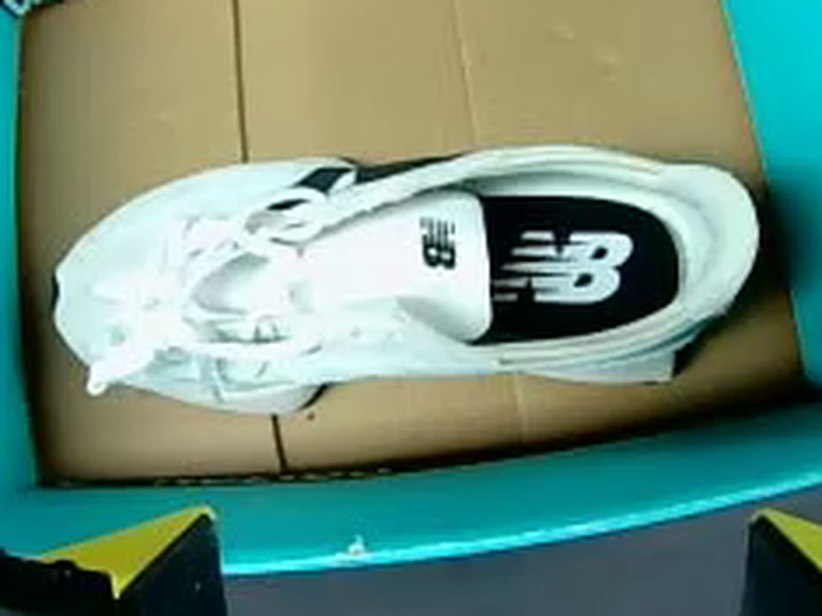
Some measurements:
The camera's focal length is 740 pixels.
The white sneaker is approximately 7.3 centimeters in width.
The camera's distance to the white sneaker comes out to 25.7 centimeters.
